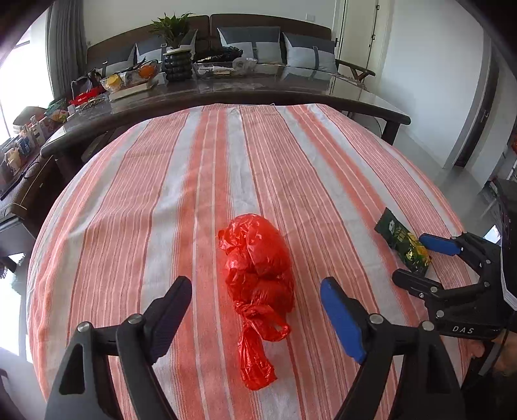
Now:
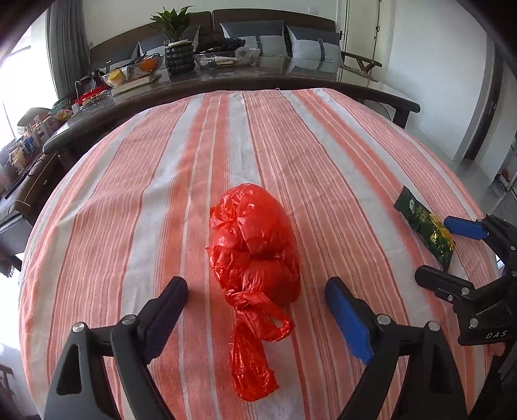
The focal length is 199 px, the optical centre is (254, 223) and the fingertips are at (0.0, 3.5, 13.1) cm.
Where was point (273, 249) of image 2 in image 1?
[275, 272]
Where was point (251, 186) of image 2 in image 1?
[257, 217]
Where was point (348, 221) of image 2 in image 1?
[334, 242]
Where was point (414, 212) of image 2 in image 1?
[393, 233]
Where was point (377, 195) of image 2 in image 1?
[362, 218]
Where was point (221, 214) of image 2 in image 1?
[230, 238]
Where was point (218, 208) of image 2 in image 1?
[227, 232]
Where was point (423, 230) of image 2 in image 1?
[400, 248]
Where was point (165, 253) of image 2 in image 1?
[178, 270]
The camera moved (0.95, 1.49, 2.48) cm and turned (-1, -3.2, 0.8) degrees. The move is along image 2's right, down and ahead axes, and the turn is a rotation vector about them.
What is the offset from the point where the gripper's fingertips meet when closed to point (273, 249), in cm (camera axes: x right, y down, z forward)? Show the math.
Match in image 1: (275, 272)
Lens distortion: too large to triangulate
Depth ~ 9.5 cm
Right of the camera = (x - centre x) * depth / focal length = (273 - 254) * 9.5 / 199 = 0.9 cm
Down from the camera = (y - centre y) * depth / focal length = (249 - 223) * 9.5 / 199 = 1.2 cm
From the fingertips = (right, down, depth) - fingertips = (0.9, 1.2, 9.5) - (0.0, 3.5, 13.1) = (0.9, -2.3, -3.6) cm
Between the fingers? no
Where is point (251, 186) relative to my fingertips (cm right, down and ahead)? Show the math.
Match in image 1: (257, 217)
Lens distortion: small
With the camera's turn undone = (257, 217) rotated by (1, 3.2, -0.8) degrees = (268, 213)
Shift in y = 213 - 186 = 27 px
Pixels from centre = 213 - 223 = -10 px
Depth = (focal length * move down - pixels from centre * move ahead) / shift = (199 * 1.49 - (-10) * 2.48) / 27 = (296.51 - (-24.8)) / 27 = 321.31 / 27 = 11.9 cm
Right of the camera = (x - centre x) * depth / focal length = (251 - 254) * 11.9 / 199 = -0.2 cm
Down from the camera = (y - centre y) * depth / focal length = (186 - 223) * 11.9 / 199 = -2.2 cm
From the fingertips = (right, down, depth) - fingertips = (-0.2, -2.2, 11.9) - (0.0, 3.5, 13.1) = (-0.2, -5.7, -1.2) cm
Between the fingers? no
